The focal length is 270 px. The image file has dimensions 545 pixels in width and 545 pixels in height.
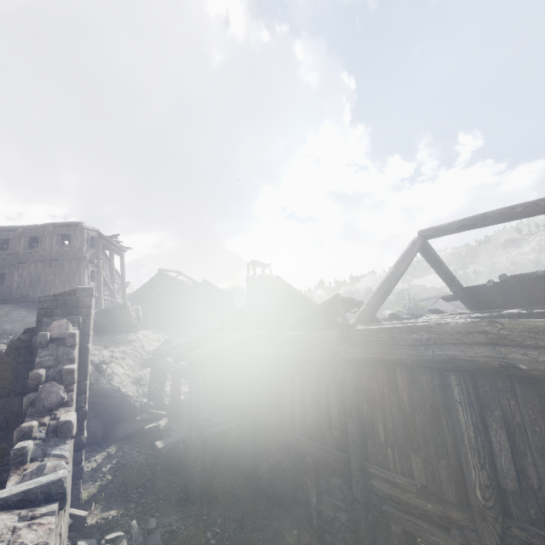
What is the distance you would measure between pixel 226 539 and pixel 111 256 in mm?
24828

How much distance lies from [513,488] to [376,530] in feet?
10.1

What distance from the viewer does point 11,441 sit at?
23.4ft

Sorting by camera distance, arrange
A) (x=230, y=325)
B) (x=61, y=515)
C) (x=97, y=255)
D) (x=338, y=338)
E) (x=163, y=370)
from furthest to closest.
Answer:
(x=97, y=255)
(x=230, y=325)
(x=163, y=370)
(x=338, y=338)
(x=61, y=515)

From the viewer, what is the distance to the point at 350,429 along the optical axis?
6.27m

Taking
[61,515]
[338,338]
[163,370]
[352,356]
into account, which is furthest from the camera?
[163,370]

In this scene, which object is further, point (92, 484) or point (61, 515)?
point (92, 484)

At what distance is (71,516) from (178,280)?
104 ft

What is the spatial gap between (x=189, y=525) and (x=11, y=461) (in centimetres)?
524

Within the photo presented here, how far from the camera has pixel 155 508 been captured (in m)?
7.93

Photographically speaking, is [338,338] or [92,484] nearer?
[338,338]

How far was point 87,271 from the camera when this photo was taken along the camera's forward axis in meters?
21.5

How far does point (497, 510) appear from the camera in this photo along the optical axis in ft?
13.6

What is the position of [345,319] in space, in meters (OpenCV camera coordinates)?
(2.15, 1.40, 8.06)

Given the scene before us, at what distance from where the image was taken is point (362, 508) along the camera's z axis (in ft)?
19.2

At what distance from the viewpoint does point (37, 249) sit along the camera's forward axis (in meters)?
20.8

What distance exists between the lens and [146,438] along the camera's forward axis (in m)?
12.9

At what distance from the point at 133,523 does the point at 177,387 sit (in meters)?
4.31

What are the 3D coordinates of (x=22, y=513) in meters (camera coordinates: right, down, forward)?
(-2.92, 2.82, 3.18)

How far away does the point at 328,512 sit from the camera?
6.67m

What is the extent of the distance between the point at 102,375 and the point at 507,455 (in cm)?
1553

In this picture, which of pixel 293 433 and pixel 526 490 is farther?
pixel 293 433

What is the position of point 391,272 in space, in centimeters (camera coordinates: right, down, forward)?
(378, -1, 867)
